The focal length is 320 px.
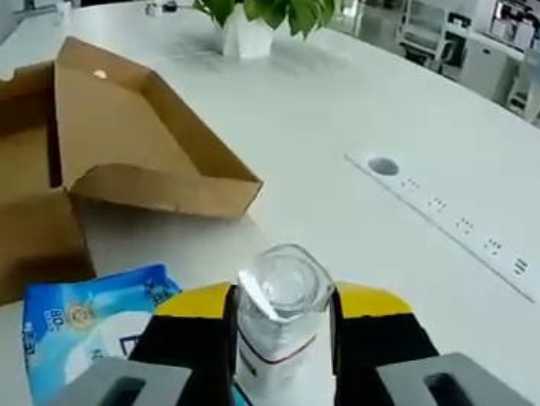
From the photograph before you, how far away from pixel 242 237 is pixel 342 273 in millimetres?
90

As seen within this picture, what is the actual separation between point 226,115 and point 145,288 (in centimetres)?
30.7

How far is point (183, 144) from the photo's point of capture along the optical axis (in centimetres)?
34.5

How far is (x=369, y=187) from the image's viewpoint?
349 mm

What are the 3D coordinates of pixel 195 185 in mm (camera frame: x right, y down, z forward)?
(-51, -11, 218)

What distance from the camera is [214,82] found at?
0.53m

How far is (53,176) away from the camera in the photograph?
0.955 ft

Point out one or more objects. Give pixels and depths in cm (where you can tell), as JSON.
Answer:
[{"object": "small clear bottle", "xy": [282, 303]}, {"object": "box", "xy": [24, 173], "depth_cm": 28.6}, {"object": "white power strip", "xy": [442, 220], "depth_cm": 31.5}, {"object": "soft blue packet", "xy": [108, 321], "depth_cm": 16.4}]

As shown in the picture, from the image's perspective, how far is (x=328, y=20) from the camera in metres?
0.63

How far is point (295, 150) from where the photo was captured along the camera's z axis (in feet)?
1.28

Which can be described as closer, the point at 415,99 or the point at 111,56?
the point at 111,56

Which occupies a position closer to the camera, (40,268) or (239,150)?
(40,268)

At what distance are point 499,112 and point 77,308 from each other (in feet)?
2.87

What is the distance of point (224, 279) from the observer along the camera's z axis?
0.24 meters

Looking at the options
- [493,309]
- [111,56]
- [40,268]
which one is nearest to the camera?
[40,268]

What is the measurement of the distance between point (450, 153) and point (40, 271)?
0.52 meters

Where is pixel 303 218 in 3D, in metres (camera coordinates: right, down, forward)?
(0.031, 0.015, 0.302)

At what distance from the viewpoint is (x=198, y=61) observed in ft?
2.01
